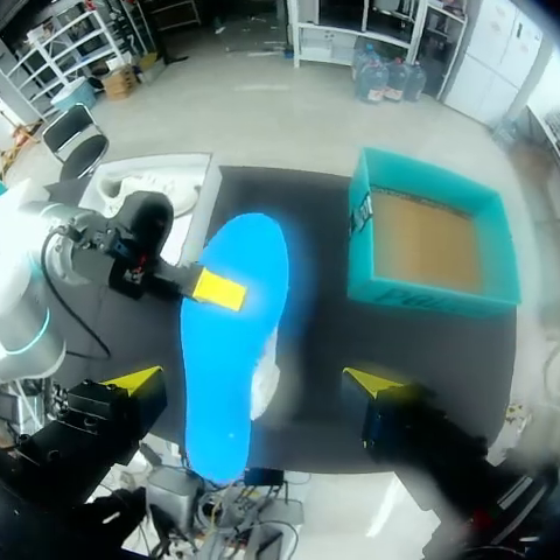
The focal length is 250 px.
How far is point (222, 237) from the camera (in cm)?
22.9
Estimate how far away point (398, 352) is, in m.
0.451
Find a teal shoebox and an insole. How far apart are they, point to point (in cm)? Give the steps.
Teal shoebox: at (431, 242), depth ≈ 49.0 cm
Insole: at (223, 341), depth ≈ 20.0 cm
Gap in the image plane ≈ 48.3 cm
Depth gap = 49.0 − 20.0 = 29.0 cm
Distance = √(gap in the image plane² + depth gap²) = √(48.3² + 29.0²) = 56.3 cm
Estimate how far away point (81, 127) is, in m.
0.966
